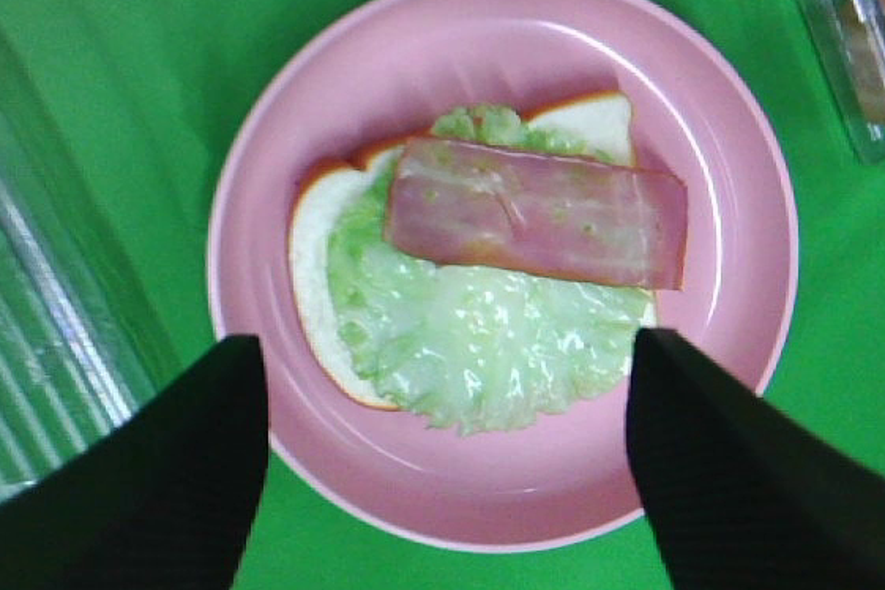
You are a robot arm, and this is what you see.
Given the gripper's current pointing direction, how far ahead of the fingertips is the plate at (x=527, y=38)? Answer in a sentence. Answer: The axial distance from the jaws to the plate is 0.183 m.
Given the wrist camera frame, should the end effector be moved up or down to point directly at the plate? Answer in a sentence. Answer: Aiming the end effector at the plate requires, in the camera image, a move up.
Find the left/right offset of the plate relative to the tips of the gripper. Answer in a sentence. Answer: I need to move sideways to line up with the plate, and the move is 0.033 m to the right.
